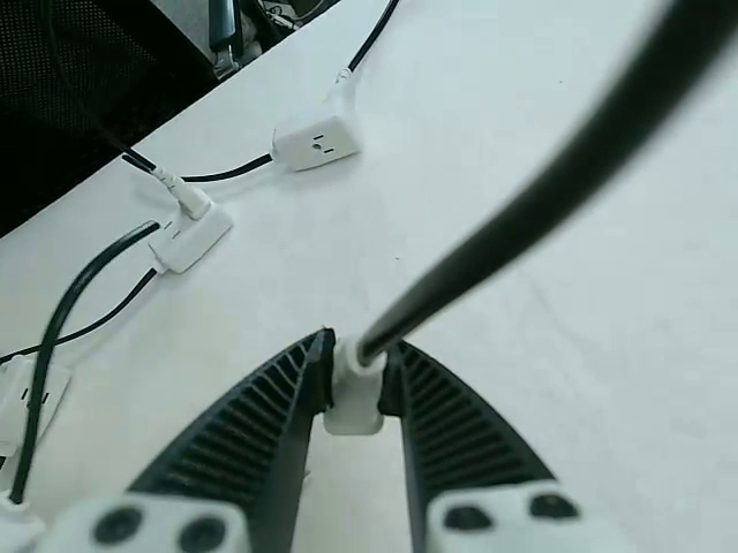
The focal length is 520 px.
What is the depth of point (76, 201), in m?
0.386
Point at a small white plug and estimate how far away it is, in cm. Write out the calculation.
Location: (351, 399)
Edge pixels: (332, 384), (381, 391)
Size in pixels = sqrt((381 - 332)**2 + (391 - 384)**2) = 49 px
Real size ~ 1.2 cm
Distance = focal length * real size / size in pixels = 520 * 1.2 / 49 = 12.7 cm
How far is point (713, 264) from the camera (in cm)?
20.5
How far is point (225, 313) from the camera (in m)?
0.295
